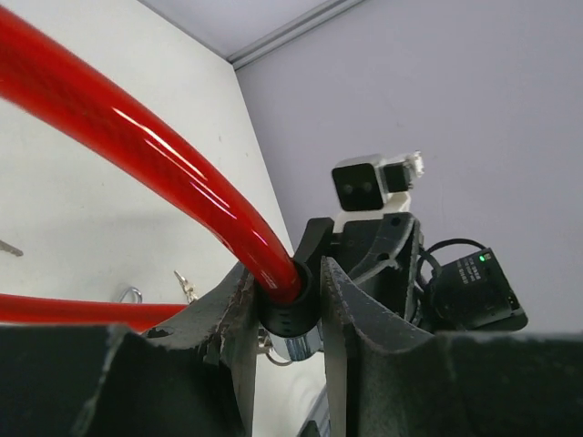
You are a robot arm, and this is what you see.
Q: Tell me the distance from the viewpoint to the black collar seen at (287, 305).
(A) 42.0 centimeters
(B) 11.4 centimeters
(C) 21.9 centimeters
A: (B) 11.4 centimeters
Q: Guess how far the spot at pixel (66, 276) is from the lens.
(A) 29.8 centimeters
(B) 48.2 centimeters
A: (A) 29.8 centimeters
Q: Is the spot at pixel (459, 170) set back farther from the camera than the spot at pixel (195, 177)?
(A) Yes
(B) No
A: (A) Yes
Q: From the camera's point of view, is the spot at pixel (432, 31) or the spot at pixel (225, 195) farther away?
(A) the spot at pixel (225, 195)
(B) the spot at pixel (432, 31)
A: (B) the spot at pixel (432, 31)
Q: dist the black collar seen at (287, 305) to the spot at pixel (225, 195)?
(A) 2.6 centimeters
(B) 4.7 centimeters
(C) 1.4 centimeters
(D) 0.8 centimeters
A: (B) 4.7 centimeters
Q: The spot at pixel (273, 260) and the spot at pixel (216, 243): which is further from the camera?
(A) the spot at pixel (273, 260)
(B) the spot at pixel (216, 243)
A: (B) the spot at pixel (216, 243)
